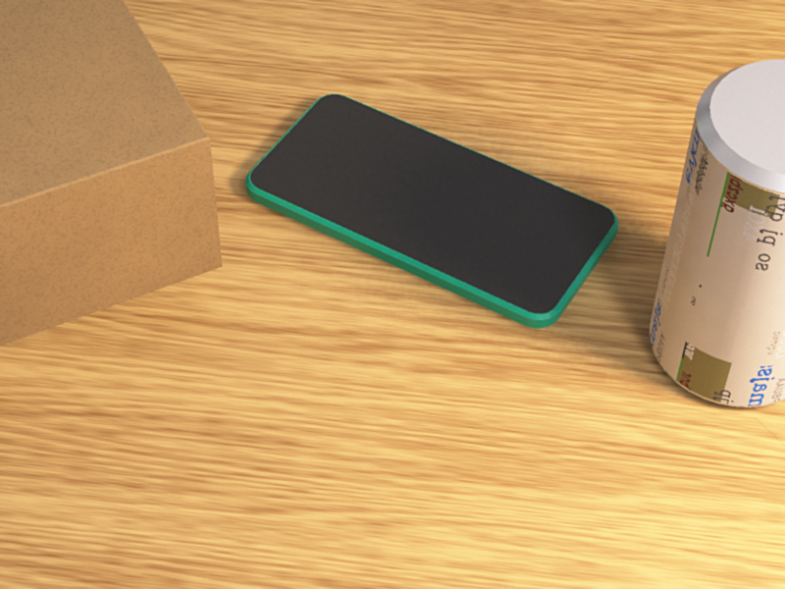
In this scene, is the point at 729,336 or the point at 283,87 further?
the point at 283,87

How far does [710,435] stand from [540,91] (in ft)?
0.646

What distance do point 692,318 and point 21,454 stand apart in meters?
0.251

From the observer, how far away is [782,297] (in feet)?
1.821

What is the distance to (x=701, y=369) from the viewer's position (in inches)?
23.44

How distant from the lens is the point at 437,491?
22.88 inches

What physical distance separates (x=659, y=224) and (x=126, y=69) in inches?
8.99

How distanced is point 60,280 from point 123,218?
0.035m

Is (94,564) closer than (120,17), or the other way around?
(94,564)

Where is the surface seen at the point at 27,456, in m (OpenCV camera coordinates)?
(-0.134, 0.060, 0.588)

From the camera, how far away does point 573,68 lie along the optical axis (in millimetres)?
733

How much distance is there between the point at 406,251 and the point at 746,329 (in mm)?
146

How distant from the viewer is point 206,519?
571 mm

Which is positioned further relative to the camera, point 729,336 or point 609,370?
point 609,370

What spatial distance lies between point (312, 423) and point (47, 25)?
0.629 ft

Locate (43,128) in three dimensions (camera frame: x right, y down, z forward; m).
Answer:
(-0.130, -0.062, 0.597)

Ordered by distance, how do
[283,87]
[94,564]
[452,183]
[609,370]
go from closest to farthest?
1. [94,564]
2. [609,370]
3. [452,183]
4. [283,87]

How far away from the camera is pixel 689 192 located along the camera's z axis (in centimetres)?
55.3

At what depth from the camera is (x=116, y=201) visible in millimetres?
595

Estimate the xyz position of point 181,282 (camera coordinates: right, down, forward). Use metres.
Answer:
(-0.085, -0.005, 0.645)

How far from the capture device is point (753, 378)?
590 millimetres

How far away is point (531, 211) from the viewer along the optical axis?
26.07 inches

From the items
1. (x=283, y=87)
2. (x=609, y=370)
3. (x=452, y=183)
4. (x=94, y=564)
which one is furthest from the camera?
(x=283, y=87)
